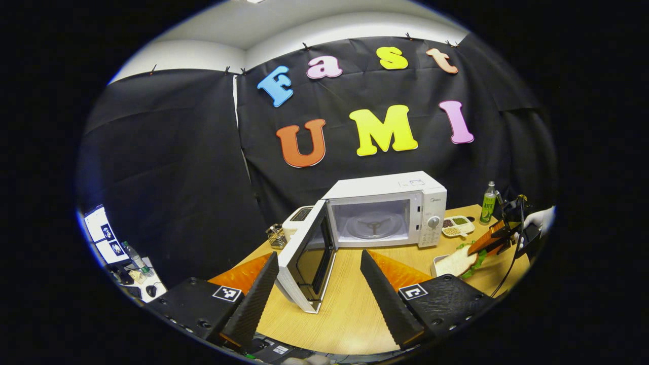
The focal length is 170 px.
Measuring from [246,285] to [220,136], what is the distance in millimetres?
982

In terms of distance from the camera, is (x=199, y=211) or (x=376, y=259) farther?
(x=199, y=211)

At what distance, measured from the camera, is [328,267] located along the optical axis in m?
0.41

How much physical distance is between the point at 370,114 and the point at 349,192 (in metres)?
0.56

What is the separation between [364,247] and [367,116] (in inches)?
28.61

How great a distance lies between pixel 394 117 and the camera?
0.74 meters

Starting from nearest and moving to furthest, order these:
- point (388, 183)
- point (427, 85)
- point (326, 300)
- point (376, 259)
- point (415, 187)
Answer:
point (376, 259) → point (326, 300) → point (415, 187) → point (388, 183) → point (427, 85)

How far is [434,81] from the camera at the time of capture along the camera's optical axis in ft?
1.92

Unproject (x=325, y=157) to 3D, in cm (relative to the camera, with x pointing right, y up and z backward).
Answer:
(2.1, 16.7, -87.3)

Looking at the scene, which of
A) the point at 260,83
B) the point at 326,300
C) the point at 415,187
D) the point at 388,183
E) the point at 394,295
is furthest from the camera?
the point at 260,83

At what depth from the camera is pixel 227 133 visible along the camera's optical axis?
32.30 inches

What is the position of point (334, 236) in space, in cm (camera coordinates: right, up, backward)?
(4.4, -20.1, -52.7)

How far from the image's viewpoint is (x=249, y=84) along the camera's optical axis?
843 millimetres

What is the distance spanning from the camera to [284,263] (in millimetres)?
217

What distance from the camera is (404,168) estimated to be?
2.558 ft

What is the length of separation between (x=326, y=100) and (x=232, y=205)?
34.58 inches

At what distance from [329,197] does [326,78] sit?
80.5cm

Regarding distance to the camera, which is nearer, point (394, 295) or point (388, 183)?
point (394, 295)

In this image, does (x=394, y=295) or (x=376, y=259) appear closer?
(x=394, y=295)

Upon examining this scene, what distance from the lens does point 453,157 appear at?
0.66 meters

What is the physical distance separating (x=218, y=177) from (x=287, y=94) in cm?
69.6

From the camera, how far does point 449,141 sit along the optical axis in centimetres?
64.2

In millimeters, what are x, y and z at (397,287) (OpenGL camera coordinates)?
(48, -74, -75)
